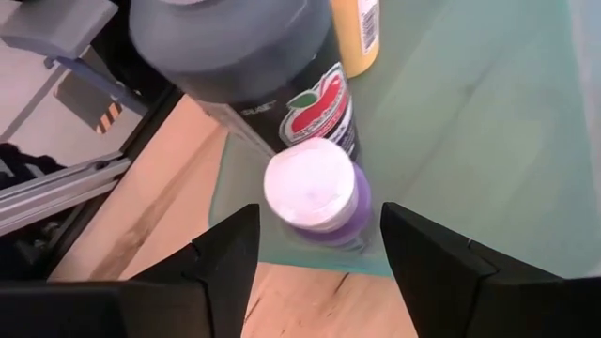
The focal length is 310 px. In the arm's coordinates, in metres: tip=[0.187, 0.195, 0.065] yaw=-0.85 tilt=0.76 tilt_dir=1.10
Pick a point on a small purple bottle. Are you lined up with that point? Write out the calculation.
Small purple bottle: at (319, 195)
Spot straight below the gripper: (328, 220)
Error right in the picture: about 0.003 m
Error up in the picture: about 0.002 m
Picture right, in the arm's axes = (cos(yaw), sin(yaw)) = (cos(-0.85), sin(-0.85)) = (0.660, -0.751)
Picture up, in the arm's axes = (-sin(yaw), cos(yaw)) = (0.751, 0.660)
Move = error right * picture right + error up * picture up = 0.003 * (0.660, -0.751) + 0.002 * (0.751, 0.660) = (0.003, -0.001) m
Goal = tip + move = (0.187, 0.195) + (0.003, -0.001) = (0.190, 0.194) m
Length of the move = sqrt(0.003^2 + (-0.001)^2) = 0.003 m
Lined up (within 0.02 m)? 0.003 < 0.02, so yes
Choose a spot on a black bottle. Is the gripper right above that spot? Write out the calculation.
Black bottle: at (254, 65)
Spot straight below the gripper: (328, 220)
Error right in the picture: about -0.001 m
Error up in the picture: about 0.023 m
Picture right, in the arm's axes = (cos(yaw), sin(yaw)) = (cos(-0.85), sin(-0.85)) = (0.660, -0.751)
Picture up, in the arm's axes = (-sin(yaw), cos(yaw)) = (0.751, 0.660)
Move = error right * picture right + error up * picture up = -0.001 * (0.660, -0.751) + 0.023 * (0.751, 0.660) = (0.017, 0.016) m
Goal = tip + move = (0.187, 0.195) + (0.017, 0.016) = (0.204, 0.211) m
Length of the move = sqrt(0.017^2 + 0.016^2) = 0.023 m
Lined up (within 0.02 m)? 0.023 >= 0.02, so no
